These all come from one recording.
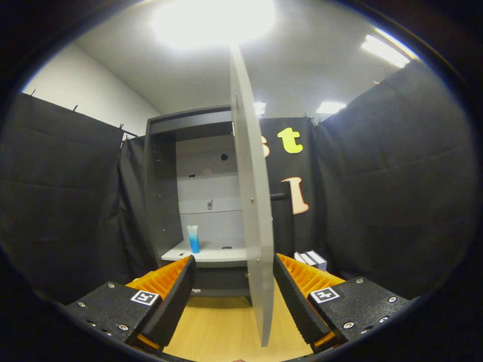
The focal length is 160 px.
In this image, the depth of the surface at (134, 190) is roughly 110.1 centimetres.
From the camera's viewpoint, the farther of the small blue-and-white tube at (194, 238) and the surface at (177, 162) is the surface at (177, 162).
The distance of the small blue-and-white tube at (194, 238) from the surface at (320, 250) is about 88.3 centimetres.
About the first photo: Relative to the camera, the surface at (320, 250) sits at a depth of 95.8 centimetres.
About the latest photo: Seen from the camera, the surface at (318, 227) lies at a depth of 100.1 centimetres.
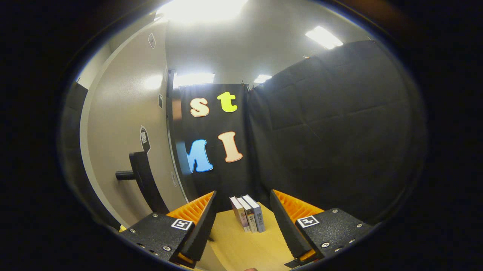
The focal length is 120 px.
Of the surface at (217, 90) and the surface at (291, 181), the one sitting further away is the surface at (217, 90).
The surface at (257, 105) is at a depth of 106.4 centimetres.
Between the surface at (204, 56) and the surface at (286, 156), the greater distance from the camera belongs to the surface at (204, 56).
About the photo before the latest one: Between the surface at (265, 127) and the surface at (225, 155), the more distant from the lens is the surface at (265, 127).
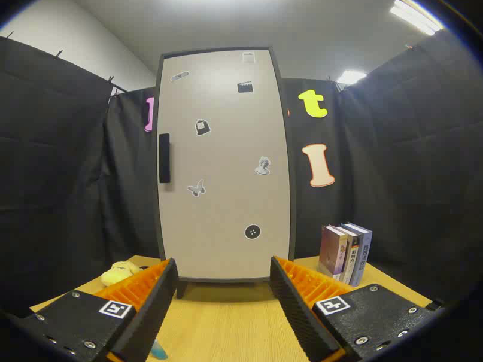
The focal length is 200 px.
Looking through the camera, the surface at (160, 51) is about 207.5 centimetres away.
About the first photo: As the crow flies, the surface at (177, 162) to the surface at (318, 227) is 100.9 centimetres.
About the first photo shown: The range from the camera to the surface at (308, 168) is 110.6 centimetres.
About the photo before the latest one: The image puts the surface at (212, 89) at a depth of 111.5 centimetres.
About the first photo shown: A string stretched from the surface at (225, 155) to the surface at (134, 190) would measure 83.2 centimetres.
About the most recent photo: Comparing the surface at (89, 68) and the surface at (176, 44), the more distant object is the surface at (176, 44).
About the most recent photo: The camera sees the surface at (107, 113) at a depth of 126.7 centimetres.
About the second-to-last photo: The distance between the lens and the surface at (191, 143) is 96.3 centimetres.
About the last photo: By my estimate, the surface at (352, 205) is 102.0 centimetres from the camera.
